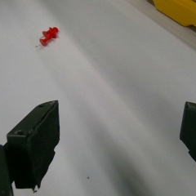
- how far is the pins at [47, 35] from the spot at [158, 117] in real life
Answer in centimetres.
= 16.6
- Which of the spot at [141, 135] and the pins at [47, 35] is the camera farther from?
= pins at [47, 35]
- how far between the spot at [155, 144] and the spot at [65, 124]
Answer in centimetres.
= 8.1
- What's the camera depth reading for the spot at [155, 144] in centimetres?
= 14.6
